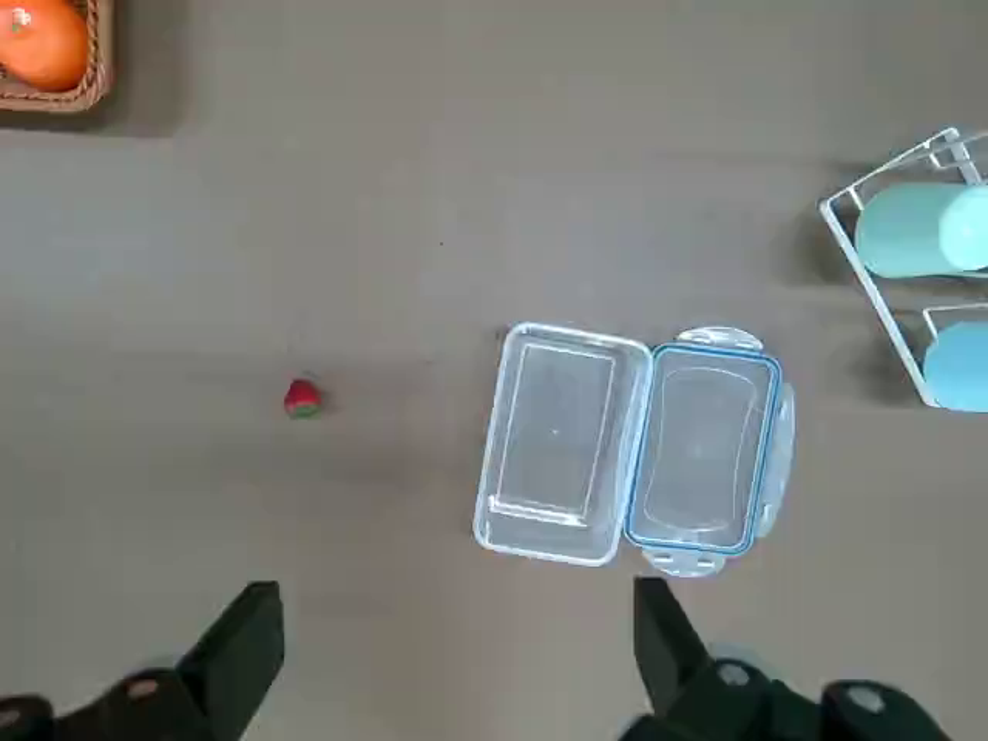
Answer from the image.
Operator: For a two-finger grasp, how wide is the strawberry?
A. 0.8 inches
B. 1.4 inches
C. 0.5 inches
D. 0.3 inches
Robot: B.
